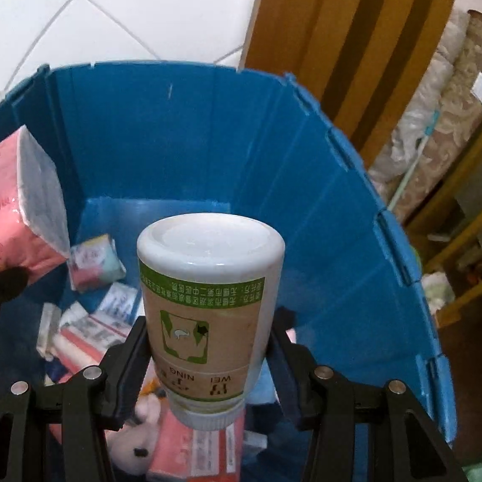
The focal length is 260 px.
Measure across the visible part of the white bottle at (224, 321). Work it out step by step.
Actual size ~ 4.7 cm
Edges: (147, 321), (271, 321)
Size in the image = 271 - 147 = 124 px
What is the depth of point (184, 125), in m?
0.396
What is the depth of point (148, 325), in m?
0.097
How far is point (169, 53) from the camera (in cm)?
53.0
